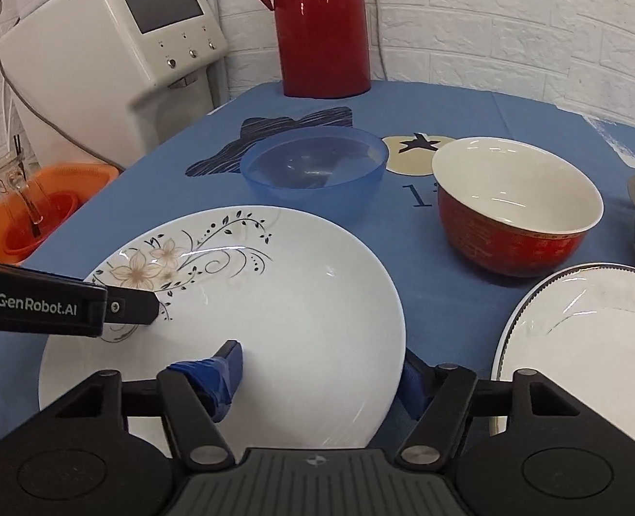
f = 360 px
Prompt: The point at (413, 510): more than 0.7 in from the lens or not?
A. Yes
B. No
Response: A. Yes

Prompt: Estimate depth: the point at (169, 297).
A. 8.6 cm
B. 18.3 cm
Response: B. 18.3 cm

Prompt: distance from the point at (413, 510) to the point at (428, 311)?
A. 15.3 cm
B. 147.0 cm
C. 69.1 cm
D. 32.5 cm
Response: A. 15.3 cm

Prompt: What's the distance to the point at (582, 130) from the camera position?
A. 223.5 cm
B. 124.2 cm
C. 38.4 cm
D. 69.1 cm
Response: C. 38.4 cm

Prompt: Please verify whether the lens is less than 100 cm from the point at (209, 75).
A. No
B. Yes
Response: B. Yes

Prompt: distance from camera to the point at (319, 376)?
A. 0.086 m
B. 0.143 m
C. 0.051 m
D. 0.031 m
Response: B. 0.143 m

